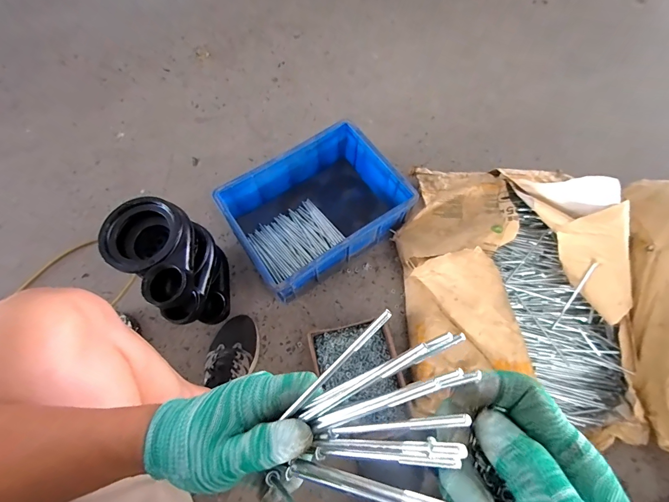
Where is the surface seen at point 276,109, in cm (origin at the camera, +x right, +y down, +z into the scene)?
(-18.1, -44.2, 104.0)

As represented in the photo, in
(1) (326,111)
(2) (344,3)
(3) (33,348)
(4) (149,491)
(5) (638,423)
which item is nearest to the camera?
(3) (33,348)

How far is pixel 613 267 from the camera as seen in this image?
0.676m

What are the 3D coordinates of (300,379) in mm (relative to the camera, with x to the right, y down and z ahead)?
(-25, 94, 241)

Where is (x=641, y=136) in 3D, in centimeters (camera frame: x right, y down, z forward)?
(96.8, -36.0, 104.7)

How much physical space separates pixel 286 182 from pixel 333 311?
35.6 centimetres

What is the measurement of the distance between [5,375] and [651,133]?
1.568 meters

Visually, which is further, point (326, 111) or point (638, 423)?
point (326, 111)

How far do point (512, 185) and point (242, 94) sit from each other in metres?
0.834

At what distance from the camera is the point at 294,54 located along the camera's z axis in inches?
43.37

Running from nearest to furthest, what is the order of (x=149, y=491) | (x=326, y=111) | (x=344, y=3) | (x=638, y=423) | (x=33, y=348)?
(x=33, y=348) → (x=149, y=491) → (x=638, y=423) → (x=326, y=111) → (x=344, y=3)

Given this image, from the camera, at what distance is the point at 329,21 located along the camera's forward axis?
1.116m

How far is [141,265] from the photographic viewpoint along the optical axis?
57.3cm

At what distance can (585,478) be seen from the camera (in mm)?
166

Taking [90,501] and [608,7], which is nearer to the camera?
[90,501]

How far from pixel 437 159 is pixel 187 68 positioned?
0.864 meters

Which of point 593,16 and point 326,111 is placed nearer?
point 326,111

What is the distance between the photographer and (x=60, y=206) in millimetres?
906

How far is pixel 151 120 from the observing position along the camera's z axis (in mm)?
1011

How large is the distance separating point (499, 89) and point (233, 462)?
1215 millimetres

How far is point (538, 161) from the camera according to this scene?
3.218 feet

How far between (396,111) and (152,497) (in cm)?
102.9

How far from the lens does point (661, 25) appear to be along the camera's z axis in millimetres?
1125
